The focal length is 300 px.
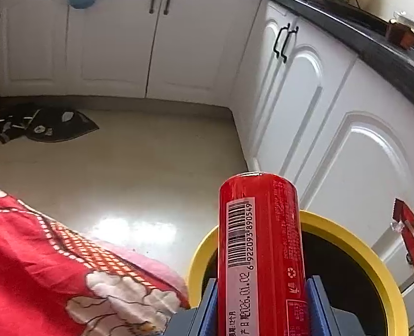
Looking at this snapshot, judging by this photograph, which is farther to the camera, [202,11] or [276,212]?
[202,11]

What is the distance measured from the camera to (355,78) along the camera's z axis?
1.715 ft

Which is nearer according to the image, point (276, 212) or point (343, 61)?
point (276, 212)

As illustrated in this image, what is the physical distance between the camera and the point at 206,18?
1218 mm

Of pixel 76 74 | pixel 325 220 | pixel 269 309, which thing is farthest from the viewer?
pixel 76 74

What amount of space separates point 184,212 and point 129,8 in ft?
2.944

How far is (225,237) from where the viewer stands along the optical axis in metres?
0.112

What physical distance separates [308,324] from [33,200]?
3.673 feet

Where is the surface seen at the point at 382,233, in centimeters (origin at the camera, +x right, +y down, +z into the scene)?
(27.2, 9.6, 40.6)

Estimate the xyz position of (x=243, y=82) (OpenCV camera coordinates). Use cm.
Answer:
(15.3, -38.4, 130.5)

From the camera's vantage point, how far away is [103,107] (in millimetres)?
1464

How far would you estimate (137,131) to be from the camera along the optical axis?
54.88 inches

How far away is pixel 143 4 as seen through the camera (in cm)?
114.9

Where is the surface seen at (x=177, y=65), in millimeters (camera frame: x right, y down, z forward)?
(-148, -482, 1361)

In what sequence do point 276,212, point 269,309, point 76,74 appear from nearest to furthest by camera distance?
point 269,309 → point 276,212 → point 76,74

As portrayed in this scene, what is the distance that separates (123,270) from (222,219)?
142 mm

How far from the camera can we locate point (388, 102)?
425 mm

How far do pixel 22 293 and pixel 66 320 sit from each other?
4.5 cm

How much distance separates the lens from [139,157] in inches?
49.71

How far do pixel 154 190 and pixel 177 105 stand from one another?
544 millimetres

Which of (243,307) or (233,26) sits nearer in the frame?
(243,307)

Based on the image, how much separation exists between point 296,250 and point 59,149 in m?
1.304

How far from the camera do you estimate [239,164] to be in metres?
1.316
